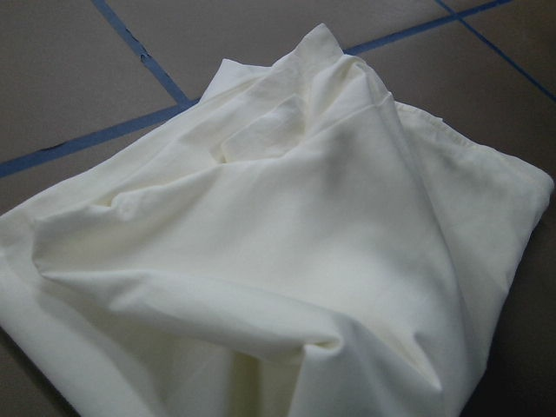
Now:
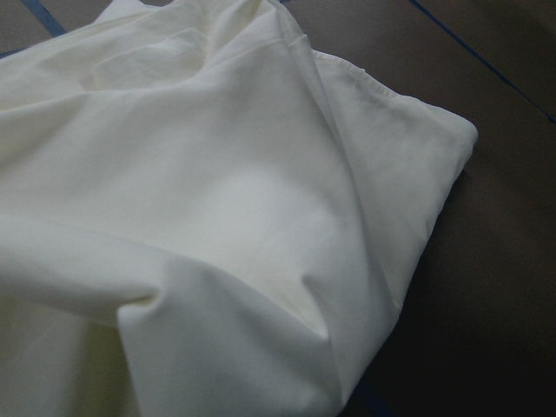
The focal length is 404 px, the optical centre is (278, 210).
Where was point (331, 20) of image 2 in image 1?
[408, 66]
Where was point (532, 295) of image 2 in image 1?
out of view
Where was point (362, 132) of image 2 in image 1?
[443, 183]
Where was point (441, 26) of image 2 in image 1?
[513, 65]
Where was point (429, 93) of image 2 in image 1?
[503, 138]
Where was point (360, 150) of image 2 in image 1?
[442, 201]
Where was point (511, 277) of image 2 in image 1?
out of view
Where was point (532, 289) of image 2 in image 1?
out of view
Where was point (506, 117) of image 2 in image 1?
out of view
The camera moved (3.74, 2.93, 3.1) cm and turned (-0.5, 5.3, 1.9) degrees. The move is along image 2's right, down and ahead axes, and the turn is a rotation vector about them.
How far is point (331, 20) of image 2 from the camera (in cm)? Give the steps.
Match in image 1: (408, 66)
Lens distortion: small
Corrected for the turn = (408, 66) rotated by (0.5, -5.3, -1.9) degrees = (363, 62)
Parallax in y = 62 − 20 = 42 px
Pixels from centre = 62 − 210 = -148 px
Depth = (focal length × move down − pixels from centre × move ahead) ÷ parallax = (404 × 2.93 − (-148) × 3.1) ÷ 42 = (1183.72 − (-458.8)) ÷ 42 = 1642.52 ÷ 42 = 39.1 cm
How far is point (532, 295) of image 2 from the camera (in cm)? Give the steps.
Match in image 1: out of view, so can't triangulate
Estimated depth ≈ 28.0 cm
